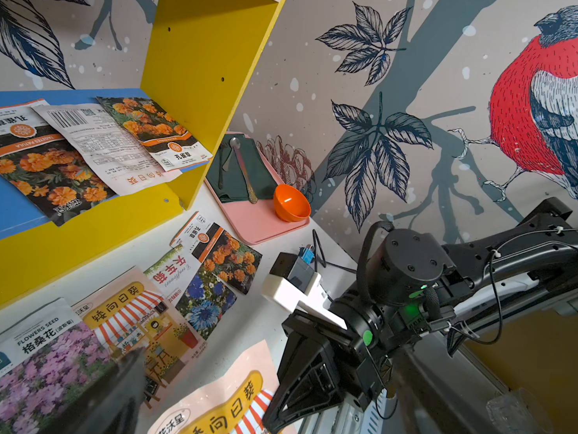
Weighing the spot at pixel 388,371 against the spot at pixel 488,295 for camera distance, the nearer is the spot at pixel 488,295.
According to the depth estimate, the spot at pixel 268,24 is 351 millimeters from the camera.
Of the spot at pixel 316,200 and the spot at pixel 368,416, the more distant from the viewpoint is the spot at pixel 316,200.
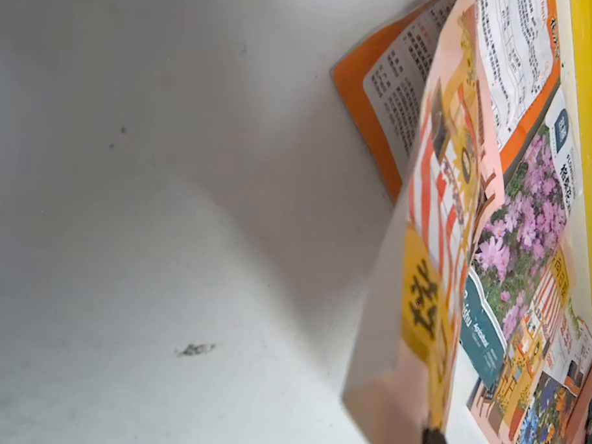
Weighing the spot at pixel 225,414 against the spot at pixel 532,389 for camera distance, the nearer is the spot at pixel 225,414.
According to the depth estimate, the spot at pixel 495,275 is 233 millimeters from the camera.
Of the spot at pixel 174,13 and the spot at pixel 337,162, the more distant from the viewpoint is the spot at pixel 337,162.
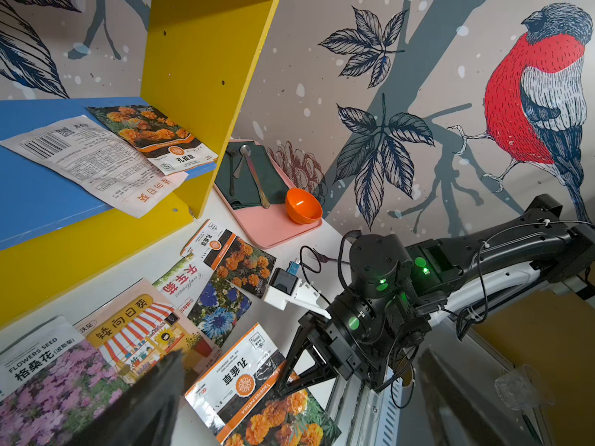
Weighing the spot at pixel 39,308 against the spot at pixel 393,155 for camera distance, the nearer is the spot at pixel 39,308.
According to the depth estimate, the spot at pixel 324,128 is 767 millimeters from the camera.
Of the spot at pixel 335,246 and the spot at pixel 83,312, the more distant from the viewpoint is the spot at pixel 335,246.
